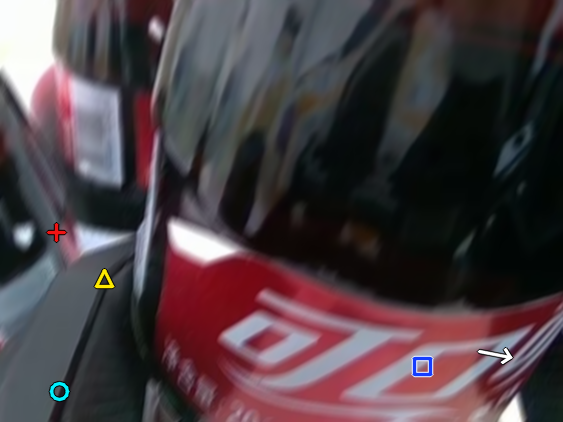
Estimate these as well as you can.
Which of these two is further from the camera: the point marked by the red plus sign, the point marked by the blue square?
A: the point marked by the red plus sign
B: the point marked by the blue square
A
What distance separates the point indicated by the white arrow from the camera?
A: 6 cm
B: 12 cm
A
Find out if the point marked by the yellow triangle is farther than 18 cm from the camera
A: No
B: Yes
A
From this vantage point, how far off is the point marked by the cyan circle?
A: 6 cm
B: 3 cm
A
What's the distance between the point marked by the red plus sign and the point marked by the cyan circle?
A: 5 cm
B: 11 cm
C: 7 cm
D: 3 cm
C
